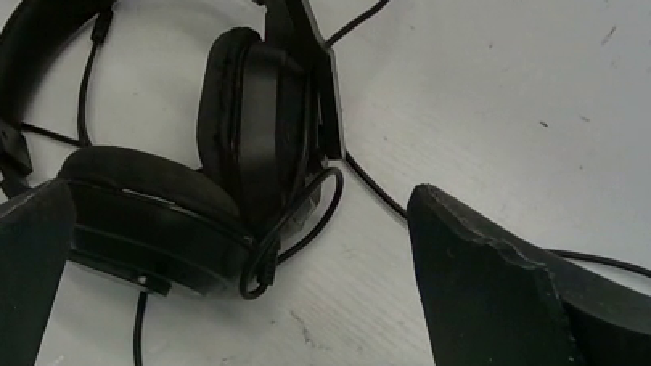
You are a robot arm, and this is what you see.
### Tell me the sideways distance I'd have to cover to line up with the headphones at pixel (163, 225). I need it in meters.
Left: 0.032 m.

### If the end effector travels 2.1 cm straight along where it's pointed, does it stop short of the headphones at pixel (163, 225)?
Yes.

